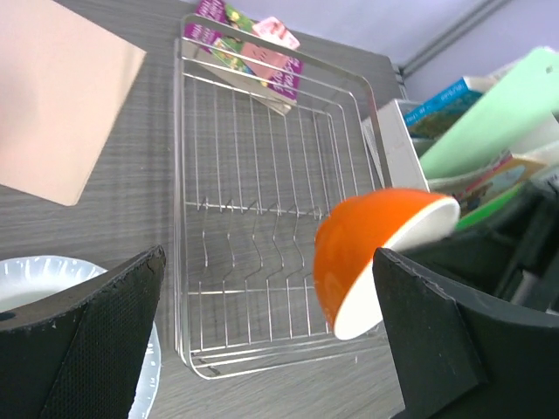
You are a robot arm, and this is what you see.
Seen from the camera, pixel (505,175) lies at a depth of 22.8 in.
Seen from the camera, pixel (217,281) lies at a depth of 17.1 in.
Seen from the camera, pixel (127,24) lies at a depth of 18.9 in.
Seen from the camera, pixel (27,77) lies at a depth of 15.2 in.
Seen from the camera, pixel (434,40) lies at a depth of 31.6 in.
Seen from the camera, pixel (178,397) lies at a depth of 14.6 in.
